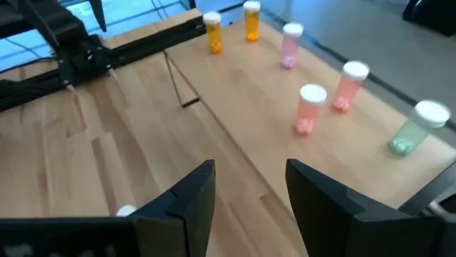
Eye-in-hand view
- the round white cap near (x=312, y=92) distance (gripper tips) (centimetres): 15.6
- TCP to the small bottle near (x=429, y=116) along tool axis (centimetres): 10.3
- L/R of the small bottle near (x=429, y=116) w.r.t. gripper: right
